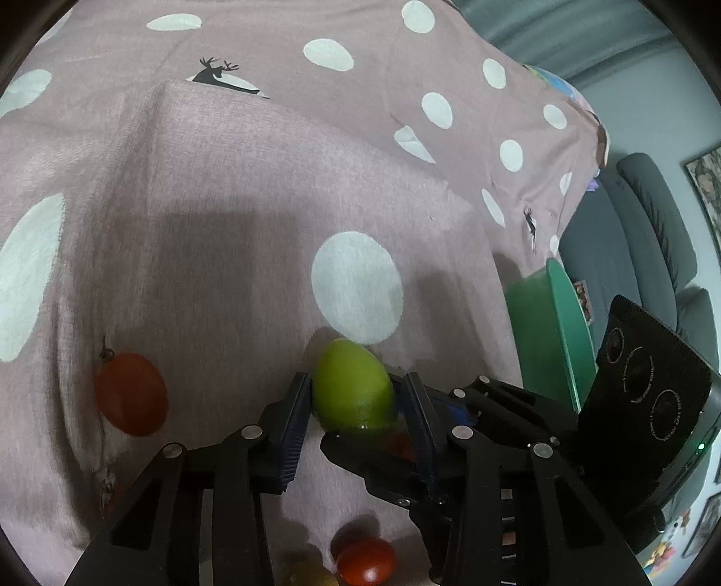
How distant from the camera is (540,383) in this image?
183mm

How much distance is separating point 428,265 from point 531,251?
421 mm

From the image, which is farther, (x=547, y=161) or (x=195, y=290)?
(x=547, y=161)

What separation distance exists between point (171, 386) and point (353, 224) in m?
0.140

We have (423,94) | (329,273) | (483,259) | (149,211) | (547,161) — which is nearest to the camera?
(149,211)

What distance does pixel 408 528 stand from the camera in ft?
0.421

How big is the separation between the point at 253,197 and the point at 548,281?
232 millimetres

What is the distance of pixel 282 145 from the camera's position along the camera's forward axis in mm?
137

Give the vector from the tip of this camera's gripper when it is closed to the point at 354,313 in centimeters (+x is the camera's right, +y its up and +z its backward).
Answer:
(-0.1, 3.2, -2.8)

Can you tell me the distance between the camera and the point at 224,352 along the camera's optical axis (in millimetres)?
108

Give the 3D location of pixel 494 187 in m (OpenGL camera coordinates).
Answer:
(0.245, 0.216, -0.422)

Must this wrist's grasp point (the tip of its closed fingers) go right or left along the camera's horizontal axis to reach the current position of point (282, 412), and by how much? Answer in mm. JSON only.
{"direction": "left", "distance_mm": 26}

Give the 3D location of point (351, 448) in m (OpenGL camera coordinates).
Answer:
(-0.002, -0.052, -0.093)

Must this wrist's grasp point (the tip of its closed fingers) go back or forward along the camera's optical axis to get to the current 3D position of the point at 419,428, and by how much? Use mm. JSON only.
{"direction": "back", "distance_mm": 46}

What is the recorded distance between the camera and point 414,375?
114 mm

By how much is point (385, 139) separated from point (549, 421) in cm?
26.1

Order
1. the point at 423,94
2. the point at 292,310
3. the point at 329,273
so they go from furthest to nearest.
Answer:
the point at 423,94 > the point at 329,273 > the point at 292,310

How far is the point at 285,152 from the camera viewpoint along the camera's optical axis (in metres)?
0.140

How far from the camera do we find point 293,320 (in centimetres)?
13.4

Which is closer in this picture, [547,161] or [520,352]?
[520,352]

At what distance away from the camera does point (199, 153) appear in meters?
0.110

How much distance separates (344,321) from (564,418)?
140mm

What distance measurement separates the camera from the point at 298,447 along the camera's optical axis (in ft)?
0.281

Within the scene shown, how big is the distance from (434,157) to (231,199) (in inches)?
10.64

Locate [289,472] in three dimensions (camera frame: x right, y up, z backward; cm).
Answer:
(-2.1, -5.1, -7.3)

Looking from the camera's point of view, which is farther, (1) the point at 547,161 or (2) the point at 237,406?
(1) the point at 547,161

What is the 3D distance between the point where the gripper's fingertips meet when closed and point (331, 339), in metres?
0.027
